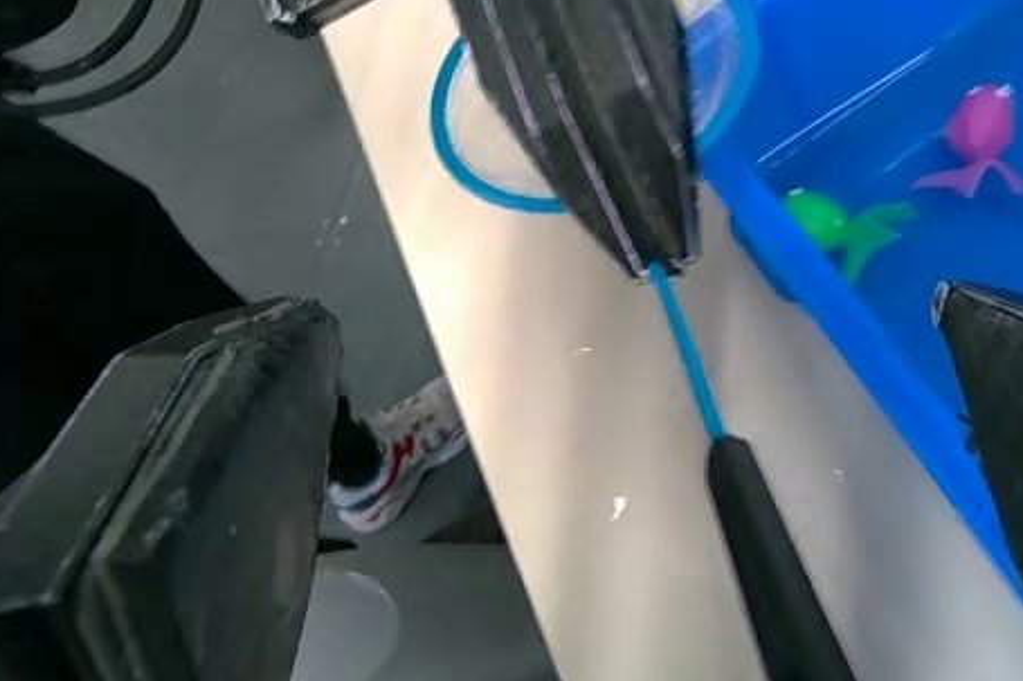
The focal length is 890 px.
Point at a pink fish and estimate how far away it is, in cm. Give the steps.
Position in the image: (983, 124)
Edge pixels: (978, 183), (981, 86)
Apparent size = √((981 - 978)² + (183 - 86)²) = 97 px
True size ≈ 2.8 cm
Depth = focal length × true size / apparent size = 890 × 2.8 / 97 = 25.7 cm
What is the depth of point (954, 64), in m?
0.280
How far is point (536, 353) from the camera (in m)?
0.333
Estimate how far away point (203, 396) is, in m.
0.068
